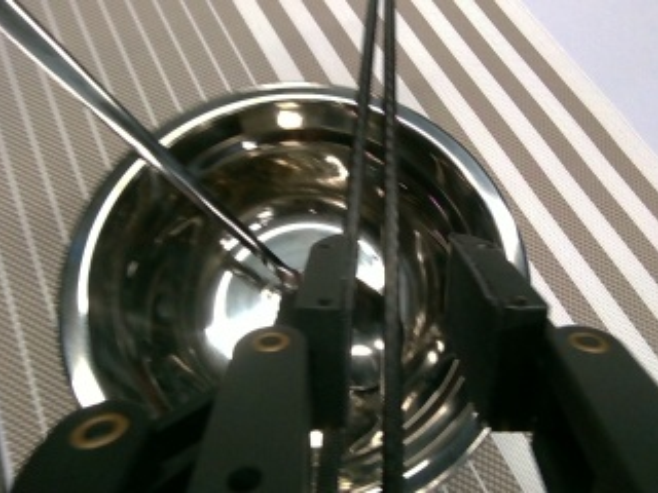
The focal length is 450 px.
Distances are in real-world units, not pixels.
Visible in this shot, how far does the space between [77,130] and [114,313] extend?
0.118 meters

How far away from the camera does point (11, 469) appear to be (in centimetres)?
16.1

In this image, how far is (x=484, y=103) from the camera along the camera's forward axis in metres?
0.222

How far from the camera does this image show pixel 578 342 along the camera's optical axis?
0.224ft

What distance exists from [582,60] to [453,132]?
0.308 feet

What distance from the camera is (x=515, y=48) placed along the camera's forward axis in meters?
0.237

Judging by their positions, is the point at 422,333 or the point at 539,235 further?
the point at 539,235

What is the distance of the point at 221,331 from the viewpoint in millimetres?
174

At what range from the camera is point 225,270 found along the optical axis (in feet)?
0.592

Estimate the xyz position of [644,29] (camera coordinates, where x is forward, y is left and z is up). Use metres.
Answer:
(0.245, -0.184, 0.127)

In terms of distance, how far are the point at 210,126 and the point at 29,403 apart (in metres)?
0.120

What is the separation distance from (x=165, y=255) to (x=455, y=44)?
18.6 centimetres

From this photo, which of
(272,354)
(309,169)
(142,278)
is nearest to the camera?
(272,354)

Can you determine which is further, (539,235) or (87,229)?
(539,235)

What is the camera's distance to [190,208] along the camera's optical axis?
0.165 metres

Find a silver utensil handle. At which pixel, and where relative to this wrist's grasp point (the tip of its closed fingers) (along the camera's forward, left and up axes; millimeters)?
[132,132], offset (31, 79, 43)

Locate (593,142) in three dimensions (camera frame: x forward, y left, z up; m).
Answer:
(0.214, -0.133, 0.052)

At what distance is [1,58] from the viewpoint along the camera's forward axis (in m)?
0.230

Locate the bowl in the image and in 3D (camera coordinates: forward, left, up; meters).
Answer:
[181,255], at (0.168, 0.053, -0.003)
